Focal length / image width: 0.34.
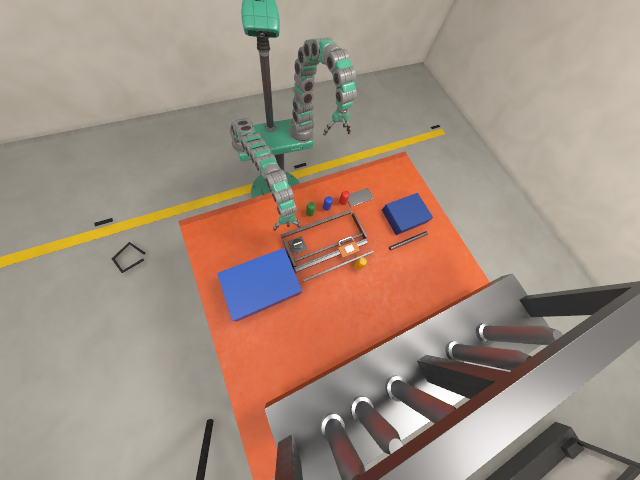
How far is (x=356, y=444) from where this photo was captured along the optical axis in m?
0.965

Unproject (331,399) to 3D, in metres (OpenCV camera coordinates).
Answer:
(0.049, 0.686, 1.009)

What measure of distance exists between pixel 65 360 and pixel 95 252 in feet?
2.870

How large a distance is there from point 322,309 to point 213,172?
198.2 centimetres

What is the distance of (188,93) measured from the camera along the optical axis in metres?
2.657

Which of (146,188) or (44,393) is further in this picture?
(146,188)

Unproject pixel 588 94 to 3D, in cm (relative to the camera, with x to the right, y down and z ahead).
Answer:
(255.2, -138.3, 222.9)

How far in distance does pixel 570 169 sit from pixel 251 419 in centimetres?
373.4

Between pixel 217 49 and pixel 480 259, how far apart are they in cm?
356.2

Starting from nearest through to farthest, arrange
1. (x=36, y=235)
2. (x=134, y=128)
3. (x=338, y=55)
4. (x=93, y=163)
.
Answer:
(x=338, y=55), (x=36, y=235), (x=93, y=163), (x=134, y=128)

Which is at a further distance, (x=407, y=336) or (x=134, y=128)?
(x=134, y=128)

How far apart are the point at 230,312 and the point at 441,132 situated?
341.9 cm

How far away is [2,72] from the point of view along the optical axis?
1.917 m

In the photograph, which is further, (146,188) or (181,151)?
(181,151)

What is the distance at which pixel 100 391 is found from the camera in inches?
70.16

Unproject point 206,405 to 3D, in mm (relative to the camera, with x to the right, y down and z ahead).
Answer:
(-888, 1295, 1836)

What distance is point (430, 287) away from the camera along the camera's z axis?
5.183 ft

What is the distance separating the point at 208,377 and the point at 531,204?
4.045 meters

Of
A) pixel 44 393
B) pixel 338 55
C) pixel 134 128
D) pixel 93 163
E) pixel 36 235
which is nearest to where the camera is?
pixel 338 55

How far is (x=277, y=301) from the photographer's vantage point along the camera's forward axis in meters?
1.299

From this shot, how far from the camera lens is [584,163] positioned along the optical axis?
2417 millimetres

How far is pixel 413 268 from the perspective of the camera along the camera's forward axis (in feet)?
5.287

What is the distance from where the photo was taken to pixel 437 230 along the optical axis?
174.1 centimetres
